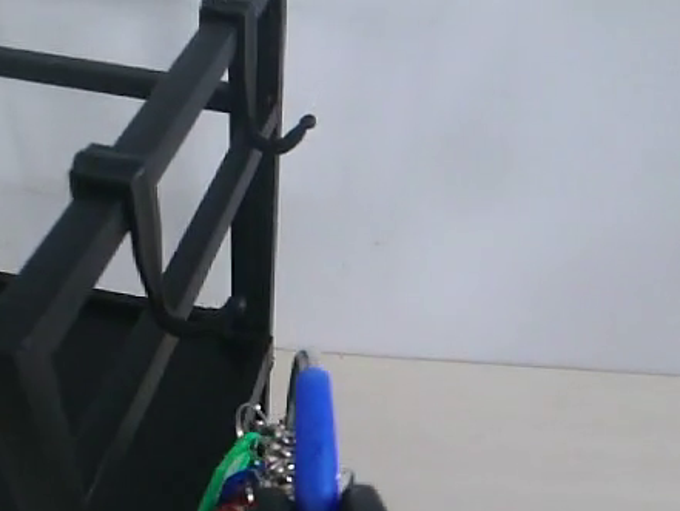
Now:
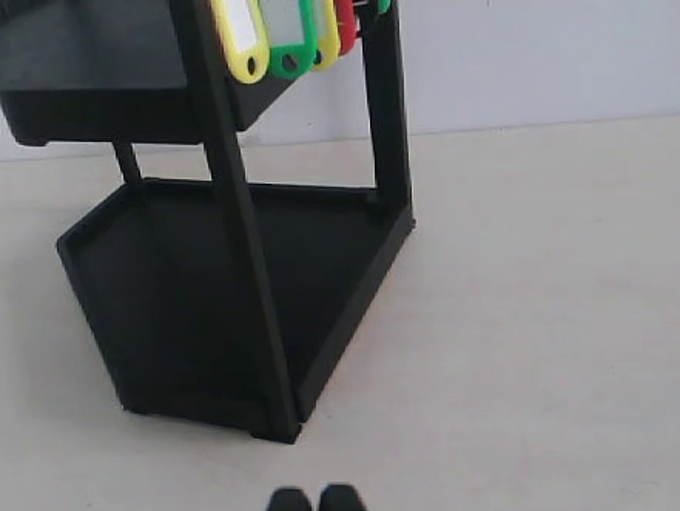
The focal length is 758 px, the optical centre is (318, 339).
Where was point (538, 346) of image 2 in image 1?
out of view
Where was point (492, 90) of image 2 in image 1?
[338, 328]
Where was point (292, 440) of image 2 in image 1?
out of view
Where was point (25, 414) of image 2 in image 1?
out of view
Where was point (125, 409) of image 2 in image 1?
out of view
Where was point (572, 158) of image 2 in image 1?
[407, 418]
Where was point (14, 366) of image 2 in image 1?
out of view
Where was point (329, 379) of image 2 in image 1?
out of view
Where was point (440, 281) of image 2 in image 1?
out of view
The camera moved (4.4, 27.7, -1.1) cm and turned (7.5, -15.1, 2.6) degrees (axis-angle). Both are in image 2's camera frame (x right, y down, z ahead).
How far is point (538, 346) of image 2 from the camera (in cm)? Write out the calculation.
Match in image 1: out of view, so can't triangulate
Estimated depth ≈ 41.4 cm
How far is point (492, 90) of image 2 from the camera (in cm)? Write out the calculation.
Match in image 1: (338, 328)
Lens distortion: small
Corrected for the turn = (338, 328) rotated by (-7.5, 15.1, -2.6) degrees = (547, 424)
Parallax in y = 424 − 90 = 334 px
Pixels from centre = 424 − 339 = 85 px
Depth = (focal length × move down − pixels from centre × move ahead) / parallax = (758 × 27.7 − 85 × (-1.1)) / 334 = (20996.6 − (-93.5)) / 334 = 21090.1 / 334 = 63.1 cm
